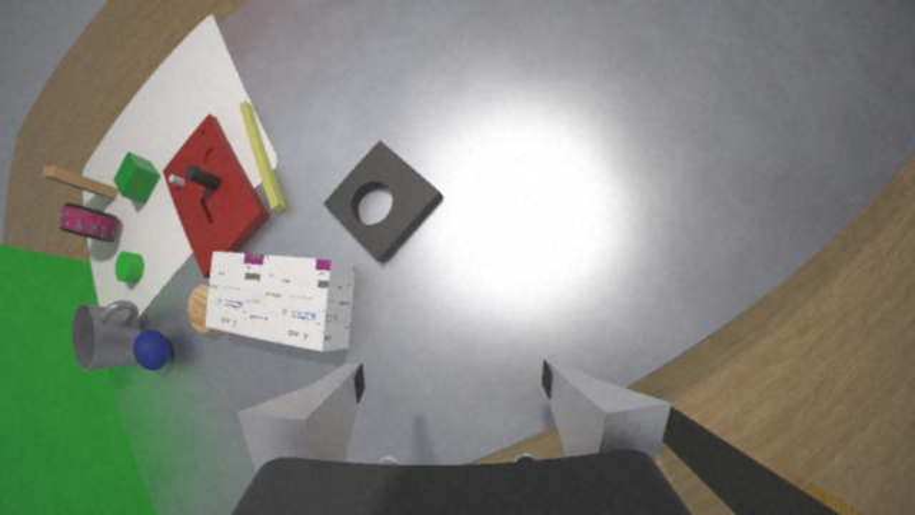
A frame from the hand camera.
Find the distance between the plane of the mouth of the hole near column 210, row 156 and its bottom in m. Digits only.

0.003

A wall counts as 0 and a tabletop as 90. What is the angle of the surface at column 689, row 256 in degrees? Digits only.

90

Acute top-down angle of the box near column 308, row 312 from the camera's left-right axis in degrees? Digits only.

5

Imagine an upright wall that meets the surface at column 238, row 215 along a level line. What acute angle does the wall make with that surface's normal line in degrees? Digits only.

0

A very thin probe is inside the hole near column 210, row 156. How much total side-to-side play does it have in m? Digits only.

0.019

